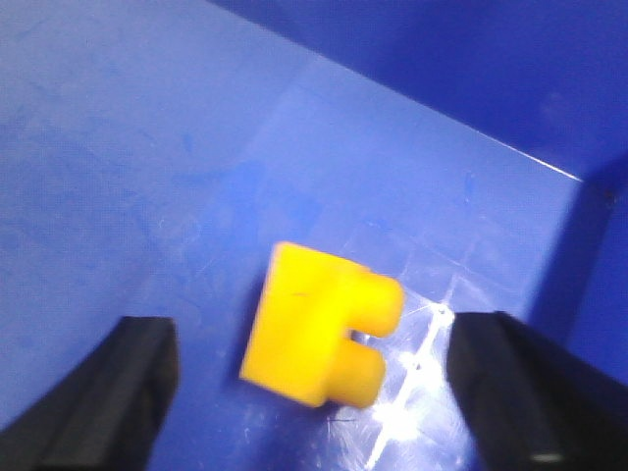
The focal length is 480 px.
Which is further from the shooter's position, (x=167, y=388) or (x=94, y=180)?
(x=94, y=180)

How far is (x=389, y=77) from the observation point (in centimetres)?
28.6

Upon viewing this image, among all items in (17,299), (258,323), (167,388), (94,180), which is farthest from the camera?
(94,180)

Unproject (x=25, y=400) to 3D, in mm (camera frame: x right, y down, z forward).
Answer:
(-110, 69, 188)

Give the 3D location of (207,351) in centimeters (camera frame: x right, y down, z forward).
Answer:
(-4.2, 5.2, 19.4)

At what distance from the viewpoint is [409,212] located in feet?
0.768

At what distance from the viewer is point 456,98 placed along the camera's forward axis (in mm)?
277

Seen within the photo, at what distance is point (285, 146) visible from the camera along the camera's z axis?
0.247m

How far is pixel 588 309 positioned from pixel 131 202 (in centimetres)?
23.4

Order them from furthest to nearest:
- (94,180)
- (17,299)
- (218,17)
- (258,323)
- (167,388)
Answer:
(218,17) > (94,180) > (17,299) > (258,323) > (167,388)

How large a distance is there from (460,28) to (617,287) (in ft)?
0.487

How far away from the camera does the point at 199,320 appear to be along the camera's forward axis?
0.665 feet

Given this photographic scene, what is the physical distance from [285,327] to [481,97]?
180 mm

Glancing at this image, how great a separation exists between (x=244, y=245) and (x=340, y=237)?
0.046m

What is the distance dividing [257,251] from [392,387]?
0.084 meters

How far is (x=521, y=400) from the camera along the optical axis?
8.1cm

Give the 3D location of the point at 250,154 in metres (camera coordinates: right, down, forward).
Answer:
(-0.031, -0.033, 0.246)

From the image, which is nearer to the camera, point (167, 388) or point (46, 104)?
point (167, 388)

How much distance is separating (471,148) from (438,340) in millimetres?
101

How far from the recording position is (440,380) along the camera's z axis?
192 mm

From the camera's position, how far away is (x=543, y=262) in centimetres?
22.9

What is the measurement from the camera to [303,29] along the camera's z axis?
284 mm

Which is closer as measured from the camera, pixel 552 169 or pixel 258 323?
pixel 258 323
